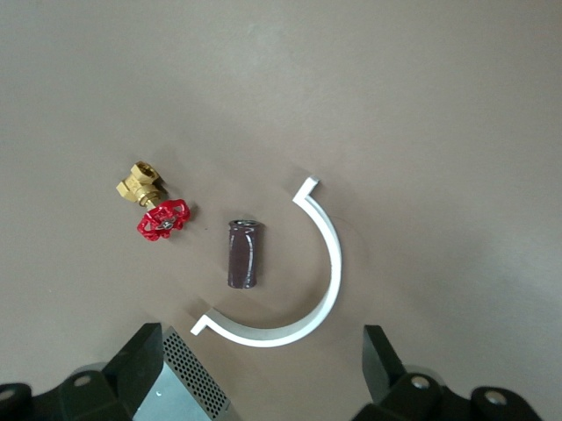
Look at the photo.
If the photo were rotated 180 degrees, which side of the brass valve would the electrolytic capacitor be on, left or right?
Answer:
left
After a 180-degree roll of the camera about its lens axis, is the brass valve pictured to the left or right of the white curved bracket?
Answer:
right
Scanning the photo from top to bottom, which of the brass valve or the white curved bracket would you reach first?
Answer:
the brass valve
